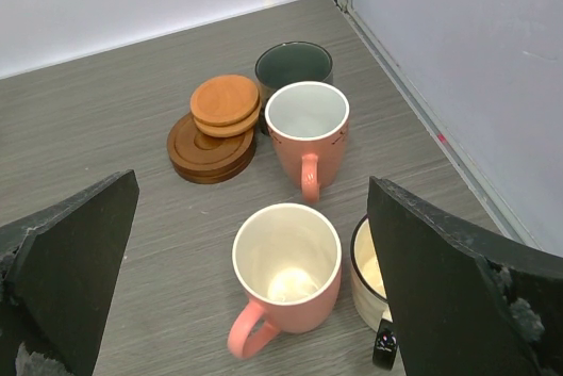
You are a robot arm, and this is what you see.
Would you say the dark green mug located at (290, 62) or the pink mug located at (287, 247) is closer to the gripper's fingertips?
pink mug

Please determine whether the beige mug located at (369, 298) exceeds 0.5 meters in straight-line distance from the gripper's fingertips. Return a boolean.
False

